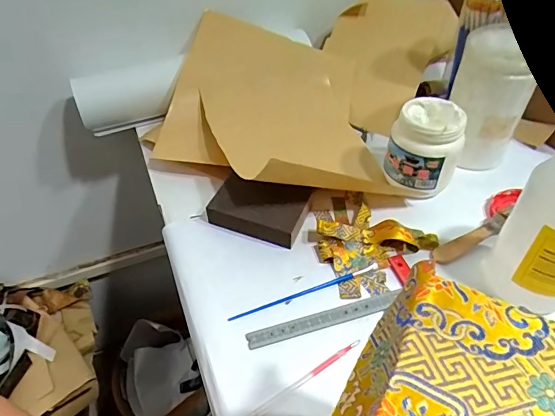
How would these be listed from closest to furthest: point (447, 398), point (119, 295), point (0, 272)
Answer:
point (447, 398) → point (0, 272) → point (119, 295)

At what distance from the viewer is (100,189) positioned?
72.8 centimetres

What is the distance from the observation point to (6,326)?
0.74 meters

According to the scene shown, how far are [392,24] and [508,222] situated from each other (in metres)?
0.40

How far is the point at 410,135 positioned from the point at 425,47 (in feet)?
0.82

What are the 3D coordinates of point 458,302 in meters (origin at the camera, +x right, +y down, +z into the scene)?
(0.077, 0.040, 0.179)

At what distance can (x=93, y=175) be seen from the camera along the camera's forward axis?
696 millimetres

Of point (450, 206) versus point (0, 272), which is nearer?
point (450, 206)

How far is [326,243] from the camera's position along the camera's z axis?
0.43 metres

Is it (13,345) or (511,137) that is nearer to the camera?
(511,137)

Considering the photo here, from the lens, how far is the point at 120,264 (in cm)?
84.9

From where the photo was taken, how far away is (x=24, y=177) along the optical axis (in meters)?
0.65

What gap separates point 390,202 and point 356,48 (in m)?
0.28

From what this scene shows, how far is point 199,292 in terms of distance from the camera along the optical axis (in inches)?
15.92

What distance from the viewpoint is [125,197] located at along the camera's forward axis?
0.76m

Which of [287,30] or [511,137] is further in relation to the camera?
[287,30]

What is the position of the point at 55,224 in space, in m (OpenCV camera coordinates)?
(-0.396, 0.029, 0.751)

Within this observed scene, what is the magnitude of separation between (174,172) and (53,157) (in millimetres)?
240

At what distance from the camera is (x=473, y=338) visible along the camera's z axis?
167 mm

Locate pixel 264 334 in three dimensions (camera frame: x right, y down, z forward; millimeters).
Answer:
(-11, 110, 365)

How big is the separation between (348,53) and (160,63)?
275 millimetres

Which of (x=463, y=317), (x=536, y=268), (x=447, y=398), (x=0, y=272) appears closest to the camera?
(x=447, y=398)

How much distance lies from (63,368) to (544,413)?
71.3 centimetres
